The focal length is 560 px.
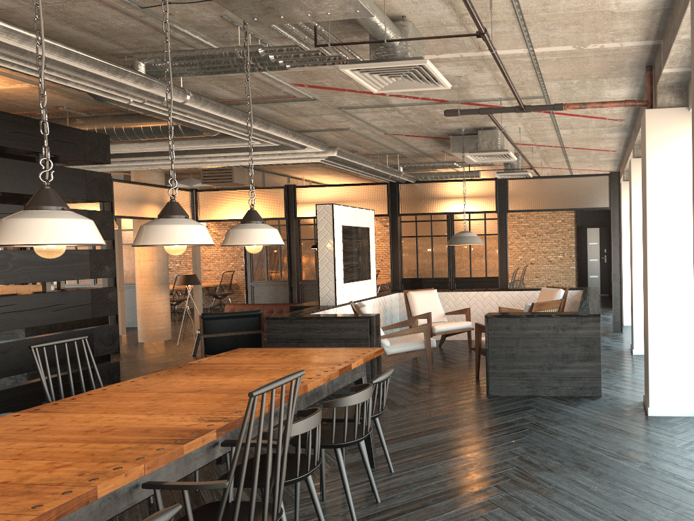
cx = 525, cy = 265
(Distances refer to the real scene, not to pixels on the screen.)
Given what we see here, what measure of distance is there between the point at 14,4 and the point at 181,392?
275 centimetres

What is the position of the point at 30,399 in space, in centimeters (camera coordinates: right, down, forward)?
(-431, 116, 491)

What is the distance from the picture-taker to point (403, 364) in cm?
742

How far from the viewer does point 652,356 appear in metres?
4.94

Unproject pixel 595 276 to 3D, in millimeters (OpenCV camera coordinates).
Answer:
(2098, 309, 16993)

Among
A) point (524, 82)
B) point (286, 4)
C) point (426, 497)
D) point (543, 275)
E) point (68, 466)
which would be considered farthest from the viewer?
point (543, 275)

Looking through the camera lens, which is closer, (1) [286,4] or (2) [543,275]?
(1) [286,4]

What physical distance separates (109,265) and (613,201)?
7.03 meters

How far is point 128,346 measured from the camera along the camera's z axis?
9.48 metres

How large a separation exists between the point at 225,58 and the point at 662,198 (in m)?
3.52

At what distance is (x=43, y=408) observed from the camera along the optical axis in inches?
107

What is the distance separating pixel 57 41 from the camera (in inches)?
132

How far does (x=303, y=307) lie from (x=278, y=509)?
531cm

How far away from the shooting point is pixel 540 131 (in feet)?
25.6

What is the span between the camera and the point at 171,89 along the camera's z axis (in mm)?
2828

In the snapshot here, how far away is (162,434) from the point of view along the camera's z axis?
7.44 ft

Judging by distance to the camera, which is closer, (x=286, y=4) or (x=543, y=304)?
(x=286, y=4)

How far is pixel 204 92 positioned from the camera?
18.2 feet

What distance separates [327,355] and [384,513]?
3.89 feet

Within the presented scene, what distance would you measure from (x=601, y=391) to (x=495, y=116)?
3488mm

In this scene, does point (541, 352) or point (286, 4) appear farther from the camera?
point (541, 352)

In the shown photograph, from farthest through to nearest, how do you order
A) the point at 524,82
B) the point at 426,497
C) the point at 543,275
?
the point at 543,275 → the point at 524,82 → the point at 426,497

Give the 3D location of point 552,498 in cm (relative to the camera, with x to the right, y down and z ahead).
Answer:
(17, 139, 338)
